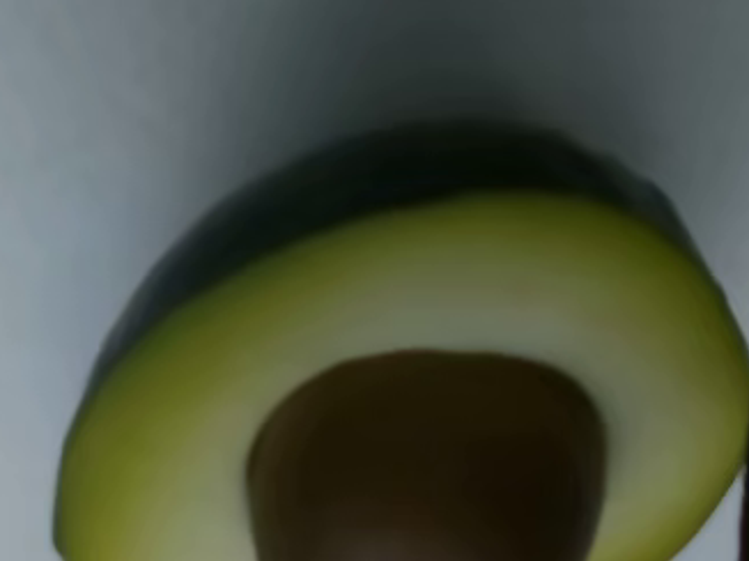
- what sideways move puts the gripper in line with the avocado at (426, 392), in millimetres?
- 12 mm right
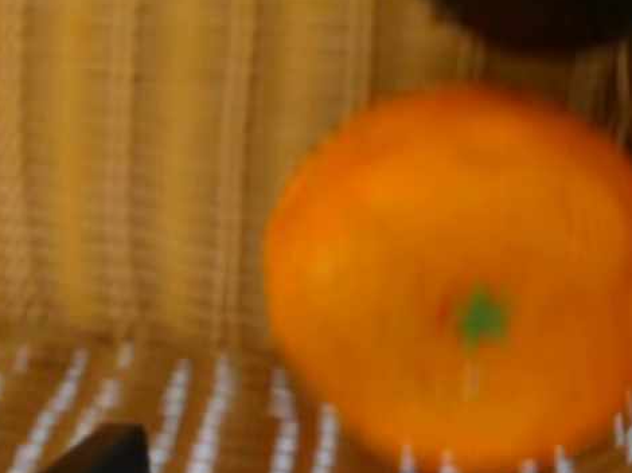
- what sideways move puts the gripper in line with the tan basket at (145, 15)?
(A) 62 mm left
(B) 62 mm right
- A
